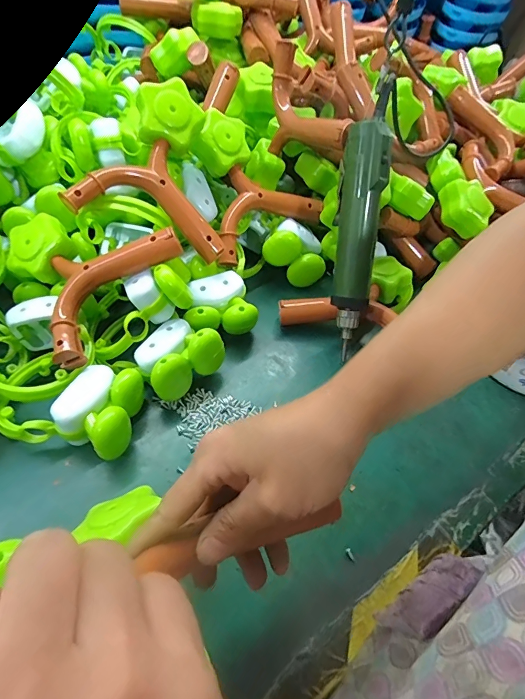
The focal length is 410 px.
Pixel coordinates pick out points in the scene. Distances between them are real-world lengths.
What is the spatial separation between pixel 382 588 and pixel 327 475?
0.617 ft

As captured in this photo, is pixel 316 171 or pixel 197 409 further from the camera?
pixel 316 171

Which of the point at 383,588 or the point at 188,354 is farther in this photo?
the point at 188,354

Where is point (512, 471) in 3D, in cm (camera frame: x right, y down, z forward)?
(25.2, 12.3, 41.2)

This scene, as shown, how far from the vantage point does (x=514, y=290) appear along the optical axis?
220 mm

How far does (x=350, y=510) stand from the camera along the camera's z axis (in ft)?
1.225

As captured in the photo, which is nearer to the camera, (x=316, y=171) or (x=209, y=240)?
(x=209, y=240)

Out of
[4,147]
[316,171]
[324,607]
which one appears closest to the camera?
[324,607]

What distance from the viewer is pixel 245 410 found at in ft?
1.396

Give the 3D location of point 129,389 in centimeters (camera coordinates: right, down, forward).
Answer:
(-12.5, 3.7, 38.5)

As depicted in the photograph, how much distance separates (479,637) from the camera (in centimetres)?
17.9

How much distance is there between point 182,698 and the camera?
0.101 meters

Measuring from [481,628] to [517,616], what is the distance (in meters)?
0.017

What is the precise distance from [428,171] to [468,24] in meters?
0.484

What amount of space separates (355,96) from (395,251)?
200 mm

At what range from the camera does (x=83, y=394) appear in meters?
0.366

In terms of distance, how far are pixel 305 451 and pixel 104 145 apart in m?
0.404

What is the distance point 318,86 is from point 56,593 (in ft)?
1.724

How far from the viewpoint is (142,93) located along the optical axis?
0.395m

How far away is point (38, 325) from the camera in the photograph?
42.3 cm

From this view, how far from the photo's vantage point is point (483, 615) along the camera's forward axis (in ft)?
0.607

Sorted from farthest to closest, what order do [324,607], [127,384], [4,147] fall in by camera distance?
[4,147], [127,384], [324,607]

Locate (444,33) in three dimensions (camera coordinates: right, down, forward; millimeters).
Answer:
(369, -640, 829)
